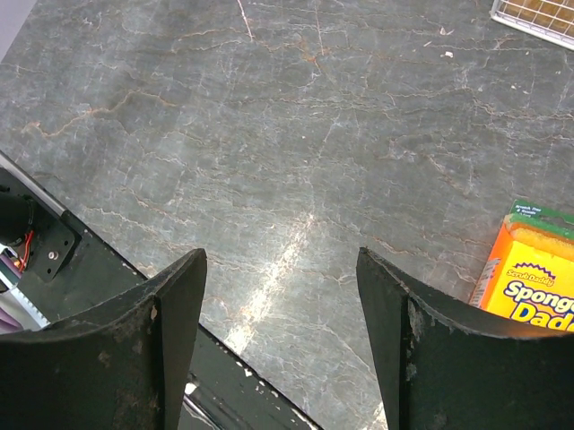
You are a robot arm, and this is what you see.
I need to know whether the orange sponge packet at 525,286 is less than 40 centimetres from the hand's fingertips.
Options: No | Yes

Yes

